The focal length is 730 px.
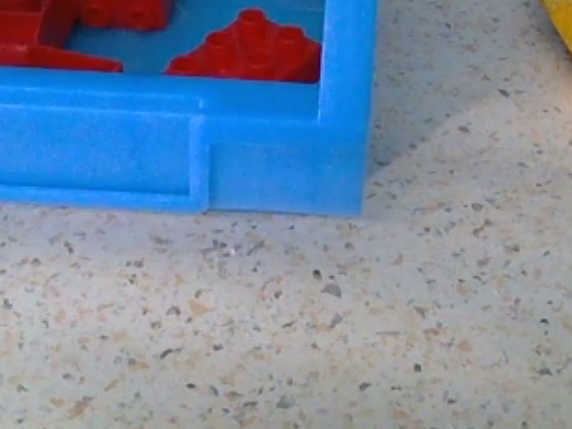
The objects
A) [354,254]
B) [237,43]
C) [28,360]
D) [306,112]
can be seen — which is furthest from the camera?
[237,43]

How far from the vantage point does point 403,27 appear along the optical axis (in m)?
0.284

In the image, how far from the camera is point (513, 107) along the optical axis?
25.3cm

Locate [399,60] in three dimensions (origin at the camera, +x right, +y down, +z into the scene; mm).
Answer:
(43, -58, 270)

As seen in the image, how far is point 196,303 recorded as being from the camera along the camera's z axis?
0.202 m

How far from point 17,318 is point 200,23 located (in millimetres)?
134

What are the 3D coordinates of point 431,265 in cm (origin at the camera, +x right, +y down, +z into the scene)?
(4.2, 1.5, 20.9)

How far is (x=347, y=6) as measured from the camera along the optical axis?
0.156 meters

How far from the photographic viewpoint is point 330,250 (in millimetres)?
213

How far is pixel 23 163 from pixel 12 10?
8.7cm

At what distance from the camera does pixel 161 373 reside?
0.189 meters

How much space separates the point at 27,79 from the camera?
173mm

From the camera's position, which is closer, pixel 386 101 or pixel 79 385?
pixel 79 385

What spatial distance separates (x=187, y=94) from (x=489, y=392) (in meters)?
0.105

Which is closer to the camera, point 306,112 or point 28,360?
point 306,112

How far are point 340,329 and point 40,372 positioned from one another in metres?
0.076

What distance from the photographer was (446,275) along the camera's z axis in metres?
0.207

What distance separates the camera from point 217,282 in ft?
0.676

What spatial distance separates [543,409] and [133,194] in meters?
0.117

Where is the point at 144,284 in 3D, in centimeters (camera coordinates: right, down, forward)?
(-3.9, 1.9, 20.6)

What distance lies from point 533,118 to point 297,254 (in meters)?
0.102

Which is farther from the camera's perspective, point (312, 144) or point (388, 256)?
point (388, 256)

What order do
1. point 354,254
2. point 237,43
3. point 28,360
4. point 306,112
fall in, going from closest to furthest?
point 306,112 → point 28,360 → point 354,254 → point 237,43
